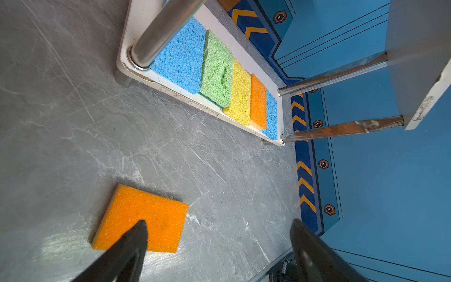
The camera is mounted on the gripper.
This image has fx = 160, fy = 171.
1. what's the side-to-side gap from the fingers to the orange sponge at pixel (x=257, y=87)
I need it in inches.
3.9 in to the right
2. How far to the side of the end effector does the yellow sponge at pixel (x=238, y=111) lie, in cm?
4.2 cm to the right
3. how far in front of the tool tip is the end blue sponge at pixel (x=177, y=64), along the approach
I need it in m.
0.184 m
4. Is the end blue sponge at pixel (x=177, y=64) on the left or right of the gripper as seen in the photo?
left
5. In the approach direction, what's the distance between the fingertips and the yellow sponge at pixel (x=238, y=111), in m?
0.247 m
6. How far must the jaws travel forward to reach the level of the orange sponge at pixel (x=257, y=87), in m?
0.340 m
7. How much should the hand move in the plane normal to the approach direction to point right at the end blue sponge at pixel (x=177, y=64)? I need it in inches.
2.2 in to the left, 3.0 in up
